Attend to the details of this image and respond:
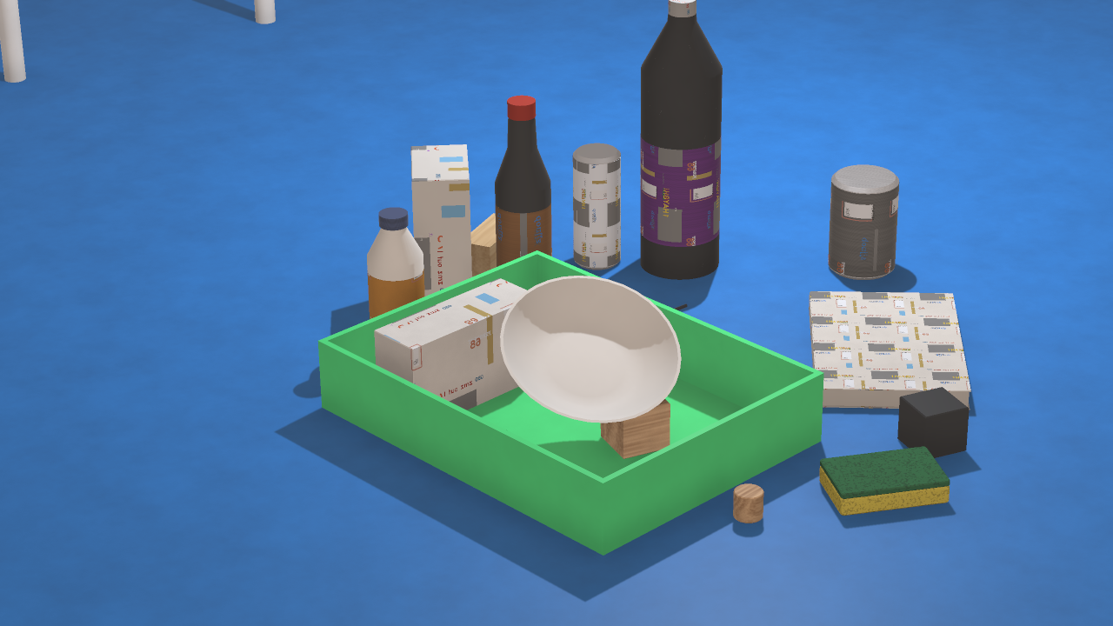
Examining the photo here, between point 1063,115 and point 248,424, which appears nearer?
point 248,424

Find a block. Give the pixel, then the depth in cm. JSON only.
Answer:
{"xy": [933, 422], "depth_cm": 245.2}

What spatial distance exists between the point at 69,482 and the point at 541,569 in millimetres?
478

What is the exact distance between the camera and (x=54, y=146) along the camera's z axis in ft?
10.513

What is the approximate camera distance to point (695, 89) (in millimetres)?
2740

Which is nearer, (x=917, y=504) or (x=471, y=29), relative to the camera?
(x=917, y=504)

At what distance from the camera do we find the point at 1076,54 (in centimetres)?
345.6

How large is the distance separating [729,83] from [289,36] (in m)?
0.626

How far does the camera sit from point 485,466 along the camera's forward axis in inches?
94.79

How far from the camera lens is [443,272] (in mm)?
2719

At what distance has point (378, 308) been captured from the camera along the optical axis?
2645mm

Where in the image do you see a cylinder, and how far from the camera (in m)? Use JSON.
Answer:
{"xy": [748, 503], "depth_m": 2.357}

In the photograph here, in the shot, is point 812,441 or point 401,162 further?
point 401,162

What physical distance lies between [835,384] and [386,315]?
0.456 m

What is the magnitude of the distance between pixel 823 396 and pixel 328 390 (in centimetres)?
49.4

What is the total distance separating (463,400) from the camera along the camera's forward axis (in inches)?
100.65

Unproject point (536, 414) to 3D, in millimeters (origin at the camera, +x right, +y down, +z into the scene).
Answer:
(-19, 101, 2555)

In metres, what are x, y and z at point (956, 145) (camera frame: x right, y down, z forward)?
(0.494, -0.207, 3.174)

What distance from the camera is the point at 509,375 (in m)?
2.592
